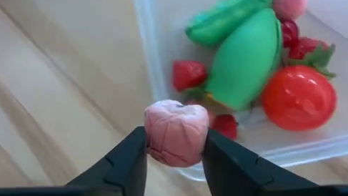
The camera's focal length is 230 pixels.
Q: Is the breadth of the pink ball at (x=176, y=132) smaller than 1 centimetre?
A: No.
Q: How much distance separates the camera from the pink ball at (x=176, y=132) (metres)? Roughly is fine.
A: ~0.09 metres.
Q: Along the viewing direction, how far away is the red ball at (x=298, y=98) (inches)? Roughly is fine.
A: ~7 inches.
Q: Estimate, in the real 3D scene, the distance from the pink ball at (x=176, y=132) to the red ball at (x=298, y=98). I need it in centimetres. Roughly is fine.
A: ~14 centimetres.
